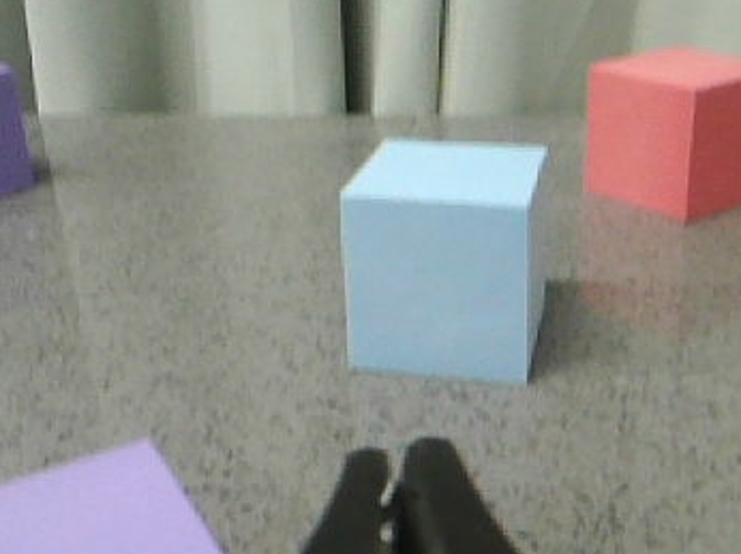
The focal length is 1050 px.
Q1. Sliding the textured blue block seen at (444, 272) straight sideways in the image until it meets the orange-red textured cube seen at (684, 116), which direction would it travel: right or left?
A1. right

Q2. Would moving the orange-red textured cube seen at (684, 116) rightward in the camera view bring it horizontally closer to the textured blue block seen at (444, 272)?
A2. no

